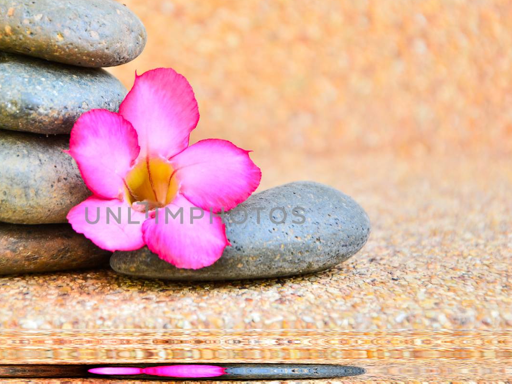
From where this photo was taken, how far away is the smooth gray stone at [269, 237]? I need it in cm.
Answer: It's about 46.1 cm away.
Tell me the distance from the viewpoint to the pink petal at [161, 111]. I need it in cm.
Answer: Looks like 46.6 cm.
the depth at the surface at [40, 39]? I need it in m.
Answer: It's about 0.462 m away.
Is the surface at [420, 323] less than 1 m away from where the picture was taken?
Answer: Yes.
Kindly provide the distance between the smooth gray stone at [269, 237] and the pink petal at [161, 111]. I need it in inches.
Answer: Straight line: 2.2 in.
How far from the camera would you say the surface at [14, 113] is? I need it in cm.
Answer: I'd say 46.2 cm.
